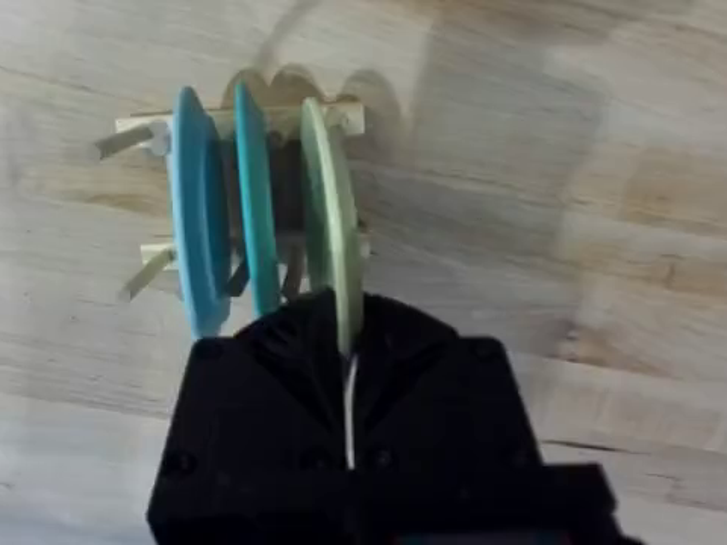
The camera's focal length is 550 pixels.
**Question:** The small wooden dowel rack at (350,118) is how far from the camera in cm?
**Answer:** 28.0 cm or so.

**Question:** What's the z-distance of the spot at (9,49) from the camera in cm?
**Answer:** About 27.7 cm from the camera.

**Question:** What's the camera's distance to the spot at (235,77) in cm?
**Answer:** The spot at (235,77) sits about 28.3 cm away.

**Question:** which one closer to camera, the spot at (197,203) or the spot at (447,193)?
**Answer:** The spot at (197,203) is nearer.

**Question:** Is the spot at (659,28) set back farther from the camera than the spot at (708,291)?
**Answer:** No

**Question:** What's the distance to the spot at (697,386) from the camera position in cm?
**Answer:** 35.1 cm from the camera.

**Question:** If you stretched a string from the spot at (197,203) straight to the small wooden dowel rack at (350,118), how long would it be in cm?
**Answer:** They're about 10.3 cm apart.

